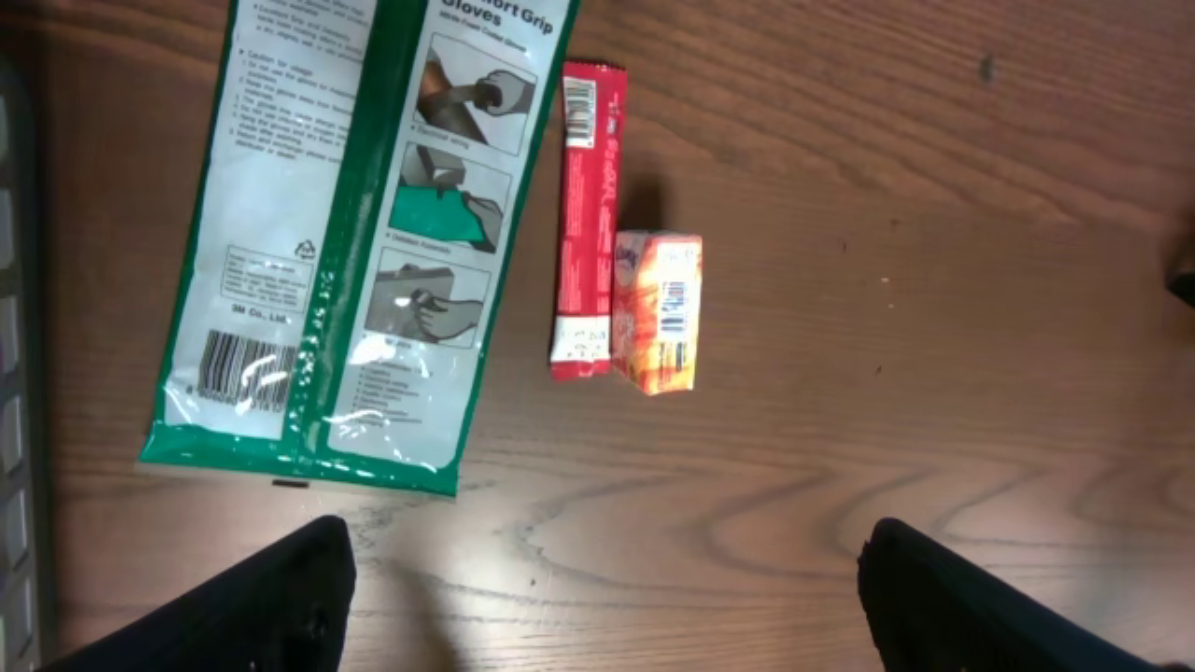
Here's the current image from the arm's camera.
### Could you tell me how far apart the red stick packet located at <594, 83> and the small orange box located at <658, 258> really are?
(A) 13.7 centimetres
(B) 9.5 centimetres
B

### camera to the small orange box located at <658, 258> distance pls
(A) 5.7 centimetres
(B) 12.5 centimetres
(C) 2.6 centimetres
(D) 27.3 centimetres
D

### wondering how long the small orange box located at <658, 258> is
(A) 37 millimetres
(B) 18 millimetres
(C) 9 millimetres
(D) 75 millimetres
D

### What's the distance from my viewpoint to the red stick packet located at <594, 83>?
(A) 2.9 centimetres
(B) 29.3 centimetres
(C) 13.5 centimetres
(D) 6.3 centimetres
B

